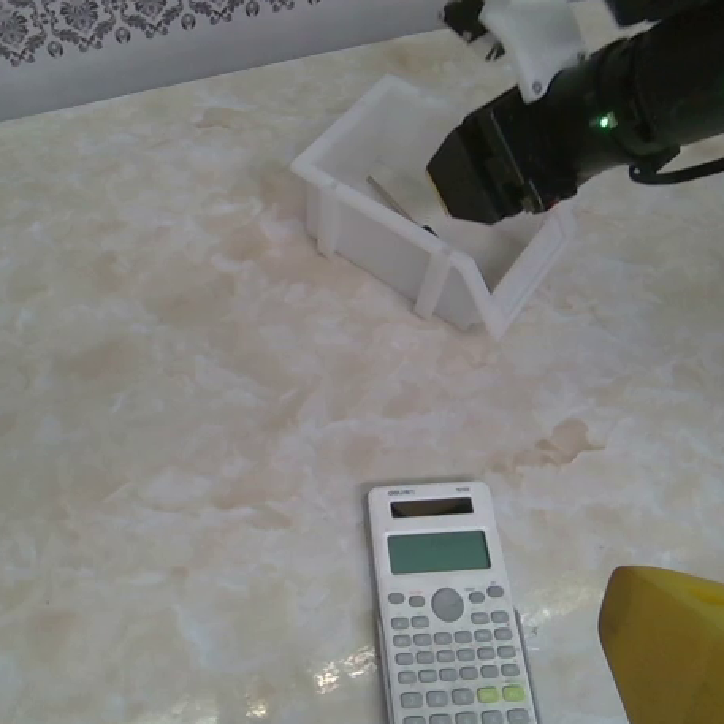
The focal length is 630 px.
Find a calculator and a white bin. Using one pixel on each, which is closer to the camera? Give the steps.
Calculator: at (450, 639), depth ≈ 35.1 cm
White bin: at (468, 274), depth ≈ 39.2 cm
Compare the depths: 35.1 < 39.2
Answer: calculator
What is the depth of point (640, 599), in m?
0.085
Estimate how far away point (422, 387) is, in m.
0.439
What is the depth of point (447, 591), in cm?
36.2
